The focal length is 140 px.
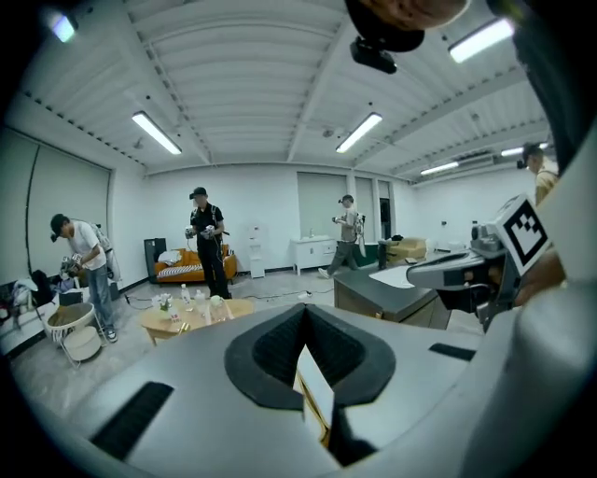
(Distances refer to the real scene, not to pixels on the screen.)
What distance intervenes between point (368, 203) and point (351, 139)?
246.5 centimetres

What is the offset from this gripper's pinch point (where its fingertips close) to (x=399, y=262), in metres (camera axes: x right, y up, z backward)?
(0.753, -0.149, -0.855)

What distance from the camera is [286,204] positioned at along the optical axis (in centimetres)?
327.4

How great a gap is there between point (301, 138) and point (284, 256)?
8.486 feet

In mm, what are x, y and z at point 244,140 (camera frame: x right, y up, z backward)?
(-1108, 1872, -2313)

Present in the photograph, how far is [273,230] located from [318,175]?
73.75 inches

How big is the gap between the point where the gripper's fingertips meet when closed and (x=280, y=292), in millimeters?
2281

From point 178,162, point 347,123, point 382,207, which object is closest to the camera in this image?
point 347,123

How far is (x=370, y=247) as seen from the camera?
10.729ft

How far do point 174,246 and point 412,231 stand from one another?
281.43 inches

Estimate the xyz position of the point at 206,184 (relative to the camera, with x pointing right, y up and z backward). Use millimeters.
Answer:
(-2173, 1199, -2748)

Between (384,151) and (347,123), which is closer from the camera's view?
(347,123)

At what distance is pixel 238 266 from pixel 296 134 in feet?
9.668

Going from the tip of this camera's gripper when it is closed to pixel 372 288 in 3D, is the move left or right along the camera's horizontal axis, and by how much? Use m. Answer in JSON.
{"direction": "right", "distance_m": 0.328}

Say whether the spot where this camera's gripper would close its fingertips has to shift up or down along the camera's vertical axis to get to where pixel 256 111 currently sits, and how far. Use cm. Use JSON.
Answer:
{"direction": "up", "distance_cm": 190.1}

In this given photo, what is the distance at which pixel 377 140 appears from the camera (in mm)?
2230

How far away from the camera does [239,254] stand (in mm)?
3045

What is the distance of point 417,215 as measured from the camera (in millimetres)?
4371

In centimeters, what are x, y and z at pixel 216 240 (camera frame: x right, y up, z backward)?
(-111.5, -4.5, -168.3)

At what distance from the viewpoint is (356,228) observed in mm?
2382

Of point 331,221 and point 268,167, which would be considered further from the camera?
point 331,221

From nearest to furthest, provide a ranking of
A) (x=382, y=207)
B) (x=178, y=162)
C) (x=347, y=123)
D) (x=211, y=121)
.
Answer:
(x=211, y=121), (x=347, y=123), (x=178, y=162), (x=382, y=207)

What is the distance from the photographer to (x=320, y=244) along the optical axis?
10.122 ft

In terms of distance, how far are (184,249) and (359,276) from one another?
3529mm

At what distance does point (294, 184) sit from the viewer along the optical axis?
3299 millimetres

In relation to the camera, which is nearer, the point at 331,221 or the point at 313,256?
the point at 313,256

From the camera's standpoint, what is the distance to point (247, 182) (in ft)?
9.861
